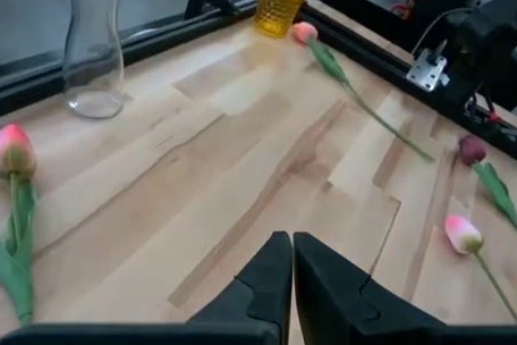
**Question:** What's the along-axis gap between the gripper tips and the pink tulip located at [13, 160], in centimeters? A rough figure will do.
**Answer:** about 17 cm

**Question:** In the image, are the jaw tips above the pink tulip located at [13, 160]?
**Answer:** no

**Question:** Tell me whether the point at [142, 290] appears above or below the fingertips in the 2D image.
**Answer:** below

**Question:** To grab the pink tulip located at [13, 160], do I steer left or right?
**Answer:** left

